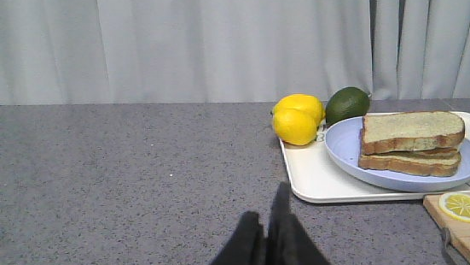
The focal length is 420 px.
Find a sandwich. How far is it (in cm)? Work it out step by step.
Location: (415, 143)
Edge pixels: (361, 140), (459, 144)
Span in the image = sqrt((459 - 361)^2 + (144 - 140)^2) = 98 px
Physical span: about 13.0 cm
Distance = focal length * physical span / span in the image = 420 * 13.0 / 98 = 55.7 cm
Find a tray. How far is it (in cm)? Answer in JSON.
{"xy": [319, 181], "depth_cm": 58.1}
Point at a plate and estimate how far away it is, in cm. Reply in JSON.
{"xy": [342, 138], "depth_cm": 66.9}
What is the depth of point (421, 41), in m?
0.831
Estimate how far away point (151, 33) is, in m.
0.760
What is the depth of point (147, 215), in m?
0.512
